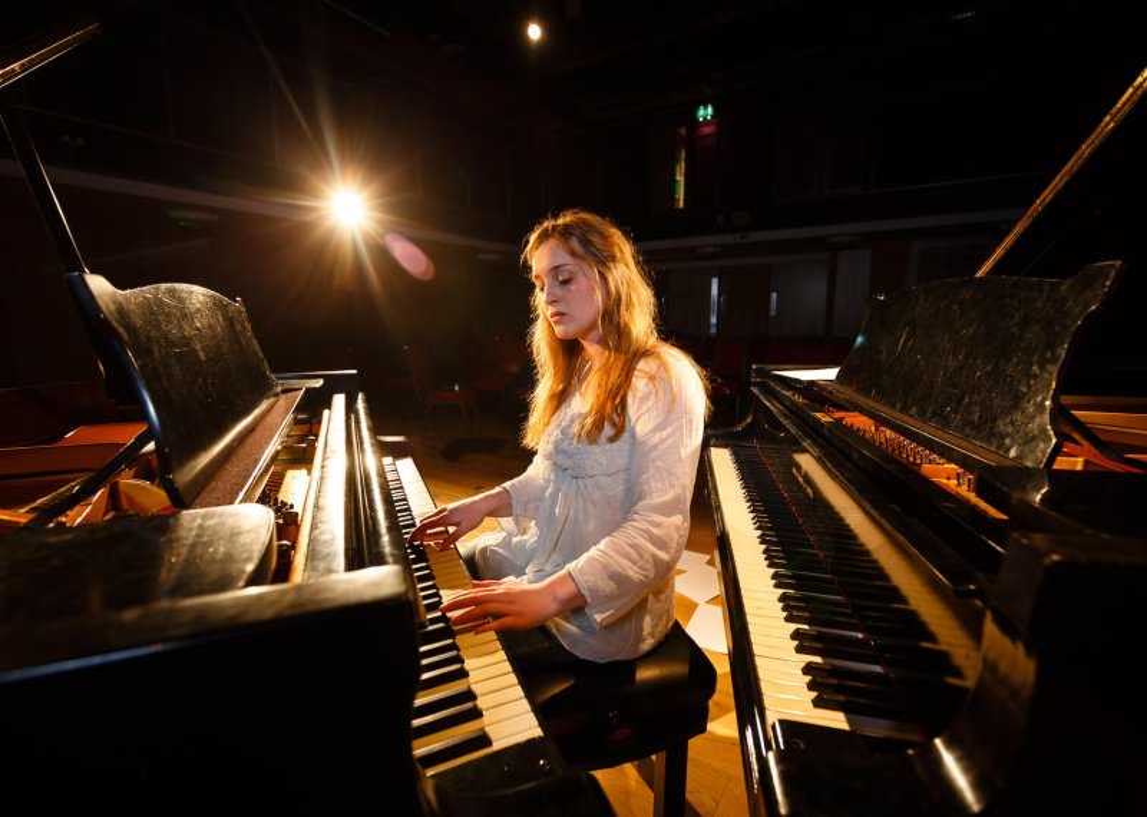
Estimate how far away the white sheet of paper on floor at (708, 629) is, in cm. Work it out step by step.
Opposite edges: (707, 603), (707, 651)
Physical size ~ 27.0 cm
Apparent size = 651 - 603 = 48 px
Focal length ~ 520 px
Depth = focal length * physical size / apparent size = 520 * 27.0 / 48 = 292.5 cm
